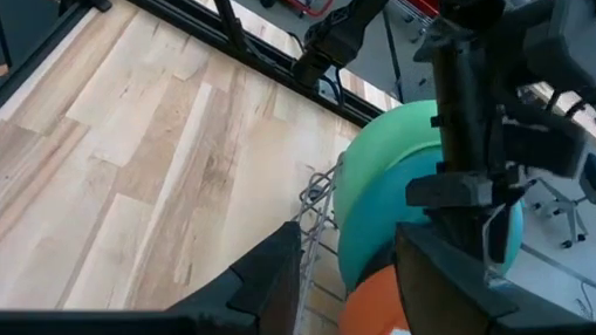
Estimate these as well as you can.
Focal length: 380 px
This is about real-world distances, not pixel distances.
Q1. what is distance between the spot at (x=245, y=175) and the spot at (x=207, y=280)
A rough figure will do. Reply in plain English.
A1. From the spot at (x=245, y=175) to the spot at (x=207, y=280) it is 17 centimetres.

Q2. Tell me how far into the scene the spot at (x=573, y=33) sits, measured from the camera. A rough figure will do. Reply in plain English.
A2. The camera is separated from the spot at (x=573, y=33) by 24 centimetres.

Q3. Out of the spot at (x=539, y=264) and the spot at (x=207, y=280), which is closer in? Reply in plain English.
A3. For the spot at (x=539, y=264) versus the spot at (x=207, y=280), closer to the camera is the spot at (x=207, y=280).

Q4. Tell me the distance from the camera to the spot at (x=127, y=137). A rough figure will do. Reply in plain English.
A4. The distance between the camera and the spot at (x=127, y=137) comes out to 48 centimetres.

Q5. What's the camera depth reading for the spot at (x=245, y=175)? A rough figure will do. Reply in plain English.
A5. In this image, the depth of the spot at (x=245, y=175) is roughly 55 centimetres.

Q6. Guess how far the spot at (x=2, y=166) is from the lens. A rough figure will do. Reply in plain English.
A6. Looking through the camera, the spot at (x=2, y=166) is about 39 centimetres away.

